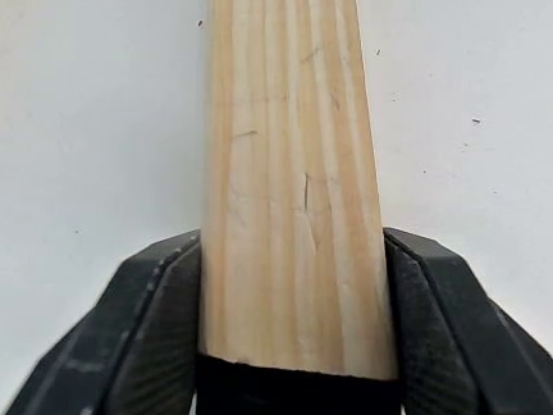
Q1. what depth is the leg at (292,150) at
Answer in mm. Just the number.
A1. 90

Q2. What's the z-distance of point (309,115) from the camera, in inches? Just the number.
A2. 3.7

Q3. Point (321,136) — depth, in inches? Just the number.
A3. 3.6

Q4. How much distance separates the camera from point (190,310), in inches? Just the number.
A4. 3.1

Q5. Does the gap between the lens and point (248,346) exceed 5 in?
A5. nope

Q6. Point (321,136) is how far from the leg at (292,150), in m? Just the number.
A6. 0.008

